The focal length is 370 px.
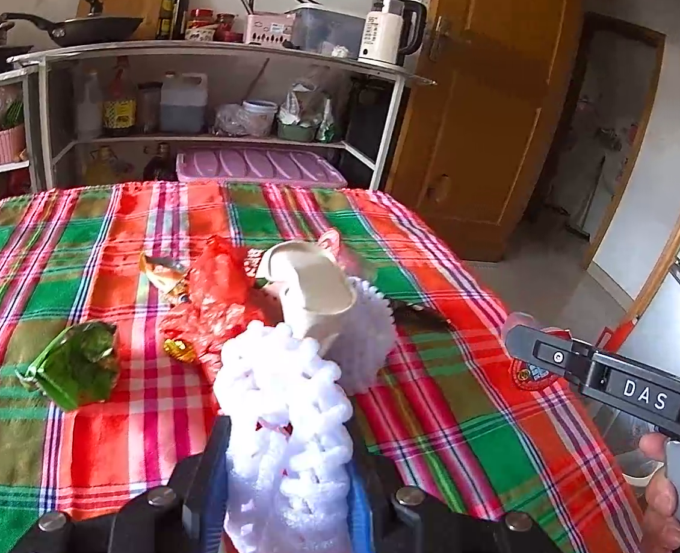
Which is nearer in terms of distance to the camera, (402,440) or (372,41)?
(402,440)

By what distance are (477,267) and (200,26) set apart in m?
1.521

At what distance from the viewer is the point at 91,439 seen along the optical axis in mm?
148

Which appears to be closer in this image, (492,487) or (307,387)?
(307,387)

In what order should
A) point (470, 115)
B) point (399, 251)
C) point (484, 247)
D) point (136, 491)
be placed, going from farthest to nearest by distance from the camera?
point (484, 247) → point (470, 115) → point (399, 251) → point (136, 491)

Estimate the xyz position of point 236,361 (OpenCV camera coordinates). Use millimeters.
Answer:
(-31, 25, 106)

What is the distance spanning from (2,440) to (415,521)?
0.211m

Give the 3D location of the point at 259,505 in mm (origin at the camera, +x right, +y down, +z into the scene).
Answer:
(-19, 58, 79)

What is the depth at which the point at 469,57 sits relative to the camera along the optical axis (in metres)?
1.113

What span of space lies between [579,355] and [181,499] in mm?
170

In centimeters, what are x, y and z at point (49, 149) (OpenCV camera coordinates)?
(-75.3, -38.2, 73.2)

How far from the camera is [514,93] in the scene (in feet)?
4.138

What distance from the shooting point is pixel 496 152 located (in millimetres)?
1408

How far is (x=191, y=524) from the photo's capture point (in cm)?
5.8

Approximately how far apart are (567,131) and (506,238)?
1.787 meters

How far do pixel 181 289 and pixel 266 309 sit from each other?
86 millimetres

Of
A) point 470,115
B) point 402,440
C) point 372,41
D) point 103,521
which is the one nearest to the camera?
point 103,521

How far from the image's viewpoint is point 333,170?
1.258m

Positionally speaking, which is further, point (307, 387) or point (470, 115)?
point (470, 115)

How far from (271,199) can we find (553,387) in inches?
14.62

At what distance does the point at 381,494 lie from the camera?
0.072 metres

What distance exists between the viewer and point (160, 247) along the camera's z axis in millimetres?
307

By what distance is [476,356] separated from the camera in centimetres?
28.8
